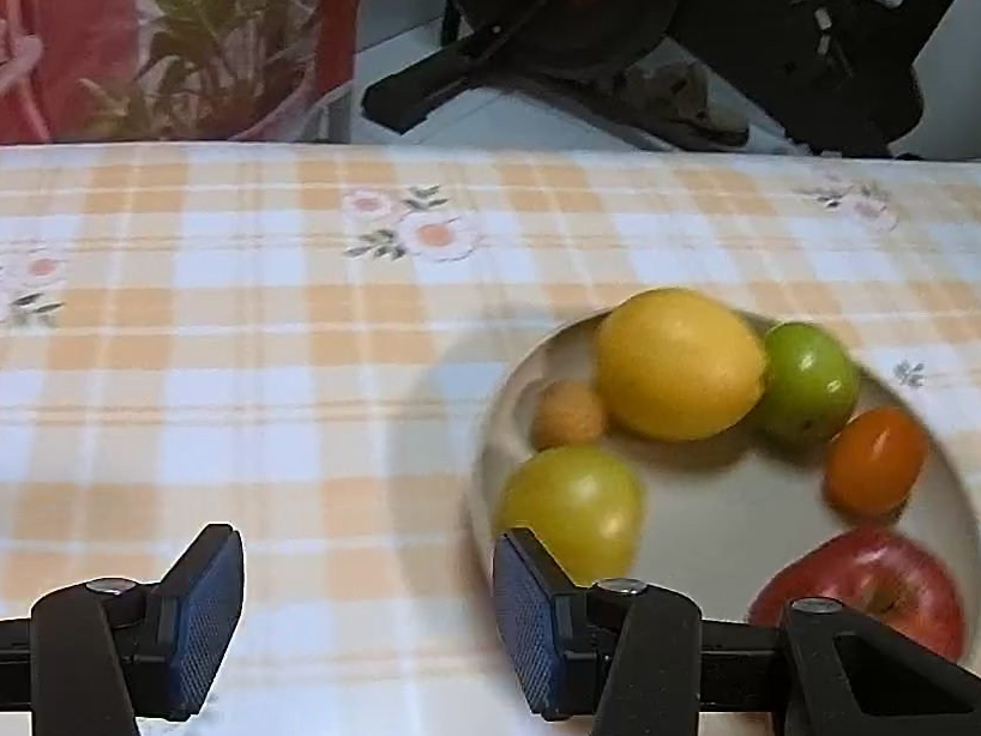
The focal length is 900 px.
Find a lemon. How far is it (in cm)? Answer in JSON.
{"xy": [678, 363], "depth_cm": 29.3}
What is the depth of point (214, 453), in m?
0.314
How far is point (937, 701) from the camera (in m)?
0.069
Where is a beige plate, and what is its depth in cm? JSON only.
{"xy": [730, 510], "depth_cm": 30.2}
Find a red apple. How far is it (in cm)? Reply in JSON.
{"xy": [884, 574], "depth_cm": 21.7}
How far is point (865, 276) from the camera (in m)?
0.417
